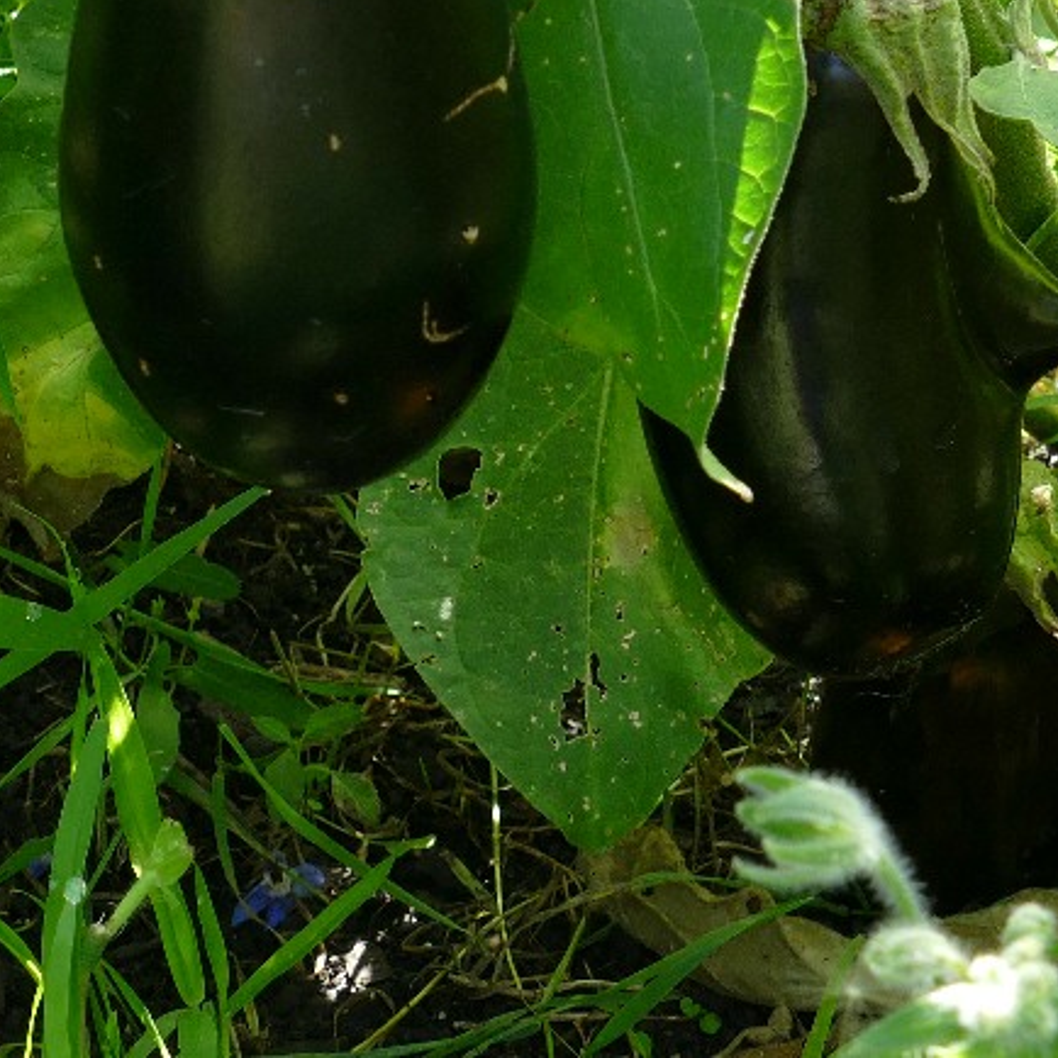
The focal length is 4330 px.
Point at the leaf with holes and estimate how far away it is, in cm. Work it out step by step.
Position in the image: (557, 591)
Edges: (518, 323), (630, 827)
Size in pixels = √((630 - 518)² + (827 - 323)²) = 516 px
Physical size ≈ 10.2 cm
Depth = focal length × physical size / size in pixels = 4330 × 10.2 / 516 = 85.6 cm
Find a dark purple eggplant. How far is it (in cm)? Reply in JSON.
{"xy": [296, 130], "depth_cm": 68.9}
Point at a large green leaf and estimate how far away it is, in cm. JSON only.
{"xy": [666, 81], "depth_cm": 72.9}
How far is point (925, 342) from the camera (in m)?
0.784
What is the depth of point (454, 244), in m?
0.708
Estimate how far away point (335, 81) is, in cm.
68.5
